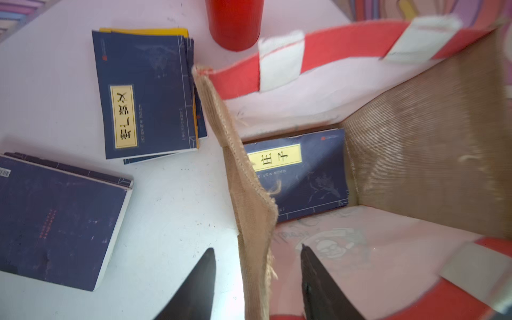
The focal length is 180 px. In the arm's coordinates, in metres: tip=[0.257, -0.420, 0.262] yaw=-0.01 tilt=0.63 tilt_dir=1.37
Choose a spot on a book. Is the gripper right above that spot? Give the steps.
Book: at (297, 164)
Spot straight below the gripper: (238, 206)
Error right in the picture ≈ 0.102 m
Error up in the picture ≈ 0.071 m
Picture right, in the arm's axes = (cos(yaw), sin(yaw)) = (cos(-0.01), sin(-0.01)) = (1.000, -0.010)
Picture up, in the arm's axes = (-sin(yaw), cos(yaw)) = (0.010, 1.000)
Move = error right × picture right + error up × picture up = 0.102 × (1.000, -0.010) + 0.071 × (0.010, 1.000) = (0.103, 0.070) m
Target = tip + move = (0.257, -0.420) + (0.103, 0.070) = (0.360, -0.350) m
Length of the move = √(0.103² + 0.070²) = 0.125 m
Lined up (within 0.02 m)? 0.125 ≥ 0.02, so no
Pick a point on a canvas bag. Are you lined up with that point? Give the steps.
Canvas bag: at (429, 155)
Spot straight below the gripper: (238, 206)
Error right in the picture ≈ 0.215 m
Error up in the picture ≈ 0.069 m
Picture right, in the arm's axes = (cos(yaw), sin(yaw)) = (cos(-0.01), sin(-0.01)) = (1.000, -0.010)
Picture up, in the arm's axes = (-sin(yaw), cos(yaw)) = (0.010, 1.000)
Move = error right × picture right + error up × picture up = 0.215 × (1.000, -0.010) + 0.069 × (0.010, 1.000) = (0.216, 0.067) m
Target = tip + move = (0.257, -0.420) + (0.216, 0.067) = (0.473, -0.353) m
Length of the move = √(0.216² + 0.067²) = 0.226 m
Lined up (within 0.02 m)? 0.226 ≥ 0.02, so no
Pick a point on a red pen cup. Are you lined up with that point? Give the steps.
Red pen cup: at (233, 16)
Spot straight below the gripper: (238, 206)
Error right in the picture ≈ -0.016 m
Error up in the picture ≈ 0.296 m
Picture right, in the arm's axes = (cos(yaw), sin(yaw)) = (cos(-0.01), sin(-0.01)) = (1.000, -0.010)
Picture up, in the arm's axes = (-sin(yaw), cos(yaw)) = (0.010, 1.000)
Move = error right × picture right + error up × picture up = -0.016 × (1.000, -0.010) + 0.296 × (0.010, 1.000) = (-0.013, 0.296) m
Target = tip + move = (0.257, -0.420) + (-0.013, 0.296) = (0.244, -0.124) m
Length of the move = √((-0.013)² + 0.296²) = 0.296 m
Lined up (within 0.02 m)? 0.296 ≥ 0.02, so no
